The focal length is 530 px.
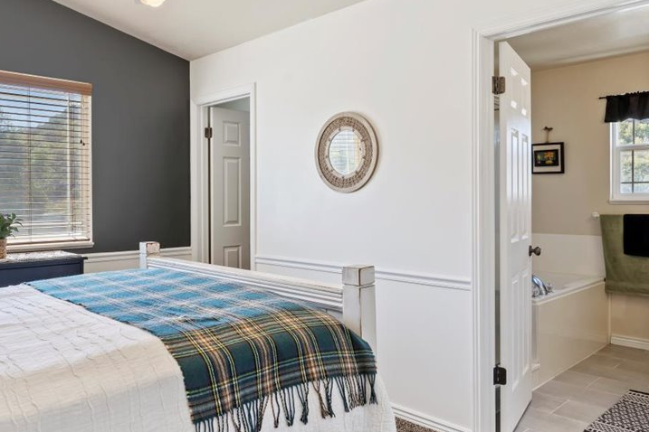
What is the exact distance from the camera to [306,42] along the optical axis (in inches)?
143

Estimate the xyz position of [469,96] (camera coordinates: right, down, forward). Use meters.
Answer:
(0.74, -0.63, 2.82)

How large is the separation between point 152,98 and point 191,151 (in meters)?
0.57

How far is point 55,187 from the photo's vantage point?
3831mm

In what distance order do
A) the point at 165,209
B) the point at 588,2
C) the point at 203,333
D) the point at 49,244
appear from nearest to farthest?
the point at 203,333 → the point at 588,2 → the point at 49,244 → the point at 165,209

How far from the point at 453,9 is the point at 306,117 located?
1.21m

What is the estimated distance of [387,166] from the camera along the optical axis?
10.5ft

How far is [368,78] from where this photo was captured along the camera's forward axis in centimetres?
326

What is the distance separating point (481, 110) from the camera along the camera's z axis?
9.18ft

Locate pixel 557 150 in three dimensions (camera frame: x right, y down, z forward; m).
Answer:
(2.12, -0.61, 5.10)

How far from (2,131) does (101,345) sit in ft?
9.46

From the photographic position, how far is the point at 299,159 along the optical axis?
374 cm

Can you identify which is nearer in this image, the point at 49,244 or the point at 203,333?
the point at 203,333

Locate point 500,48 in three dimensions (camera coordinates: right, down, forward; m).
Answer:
(0.92, -0.89, 2.88)

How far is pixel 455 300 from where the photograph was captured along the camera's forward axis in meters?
2.94

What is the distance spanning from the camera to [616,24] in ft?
12.3

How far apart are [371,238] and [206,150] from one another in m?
2.00

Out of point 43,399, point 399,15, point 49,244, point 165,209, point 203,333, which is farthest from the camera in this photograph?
point 165,209

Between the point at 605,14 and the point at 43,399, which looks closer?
the point at 43,399

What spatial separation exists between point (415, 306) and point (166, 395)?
1.96m

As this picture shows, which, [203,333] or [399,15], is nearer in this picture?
[203,333]

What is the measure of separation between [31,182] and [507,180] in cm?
322

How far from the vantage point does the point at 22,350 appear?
1374 mm
